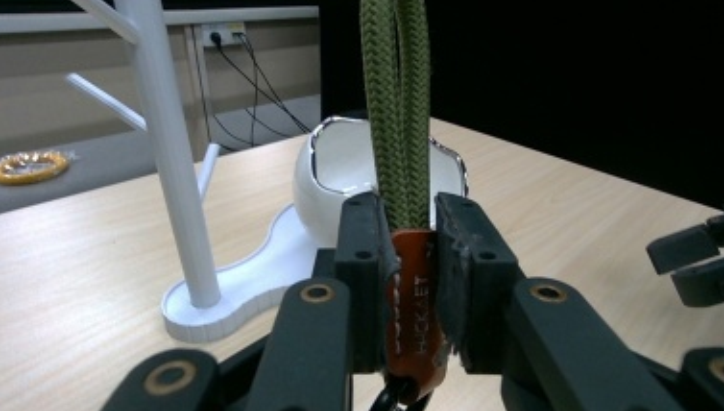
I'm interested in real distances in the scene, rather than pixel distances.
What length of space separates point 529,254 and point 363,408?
8.71 inches

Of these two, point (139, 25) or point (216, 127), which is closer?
point (139, 25)

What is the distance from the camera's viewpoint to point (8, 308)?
11.96 inches

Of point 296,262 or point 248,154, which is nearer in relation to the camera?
point 296,262

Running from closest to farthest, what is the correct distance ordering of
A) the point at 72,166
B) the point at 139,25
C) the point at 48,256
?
the point at 139,25
the point at 48,256
the point at 72,166

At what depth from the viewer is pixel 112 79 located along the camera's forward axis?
1.372 meters

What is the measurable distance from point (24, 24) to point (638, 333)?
143.6 cm

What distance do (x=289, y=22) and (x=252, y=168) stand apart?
55.30 inches

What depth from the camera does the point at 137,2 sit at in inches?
7.64

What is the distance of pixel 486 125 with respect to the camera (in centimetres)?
109.1

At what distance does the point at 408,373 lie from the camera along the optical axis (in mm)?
97

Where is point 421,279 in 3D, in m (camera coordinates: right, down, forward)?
(0.014, 0.017, 0.096)

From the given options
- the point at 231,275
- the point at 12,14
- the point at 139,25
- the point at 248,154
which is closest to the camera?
the point at 139,25

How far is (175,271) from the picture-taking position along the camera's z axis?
1.121ft

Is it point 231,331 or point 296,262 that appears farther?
point 296,262

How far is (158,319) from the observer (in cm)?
29.5

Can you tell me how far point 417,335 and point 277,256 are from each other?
25.9 centimetres

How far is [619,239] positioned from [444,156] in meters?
0.215

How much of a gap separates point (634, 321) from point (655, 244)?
0.066 m

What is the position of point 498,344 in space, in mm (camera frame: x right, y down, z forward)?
(26, 27, 79)

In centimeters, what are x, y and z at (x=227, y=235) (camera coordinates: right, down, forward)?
(-12.4, 2.7, 38.9)

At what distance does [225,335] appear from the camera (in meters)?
0.283

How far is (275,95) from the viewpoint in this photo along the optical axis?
1.844 meters
